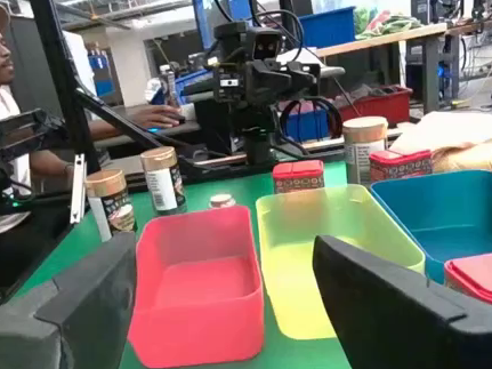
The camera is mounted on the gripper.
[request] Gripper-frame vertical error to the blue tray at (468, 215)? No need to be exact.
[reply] Down 12cm.
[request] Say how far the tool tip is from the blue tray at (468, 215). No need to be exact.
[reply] About 43cm.
